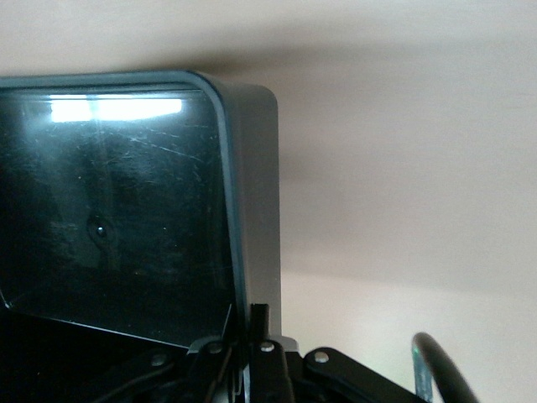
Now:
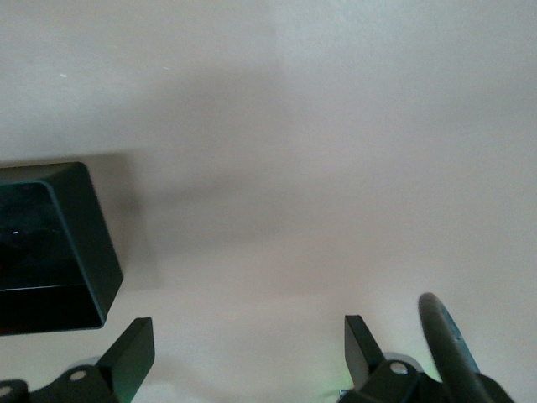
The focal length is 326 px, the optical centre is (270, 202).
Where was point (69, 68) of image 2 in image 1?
out of view
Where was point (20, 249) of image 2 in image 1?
out of view
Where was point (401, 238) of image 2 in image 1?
[374, 245]
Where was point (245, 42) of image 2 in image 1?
out of view
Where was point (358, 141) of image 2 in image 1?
[327, 89]
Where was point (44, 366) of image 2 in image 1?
out of view
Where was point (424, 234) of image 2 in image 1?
[409, 248]
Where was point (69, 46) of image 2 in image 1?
out of view
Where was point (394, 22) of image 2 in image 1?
out of view
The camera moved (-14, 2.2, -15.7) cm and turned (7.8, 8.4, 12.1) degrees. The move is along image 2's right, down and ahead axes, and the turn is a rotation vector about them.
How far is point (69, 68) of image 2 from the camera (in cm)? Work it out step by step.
In image 1: out of view, so can't triangulate
Depth: about 43.5 cm
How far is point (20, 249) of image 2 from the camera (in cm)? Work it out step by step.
In image 1: out of view, so can't triangulate
Depth: about 55.1 cm
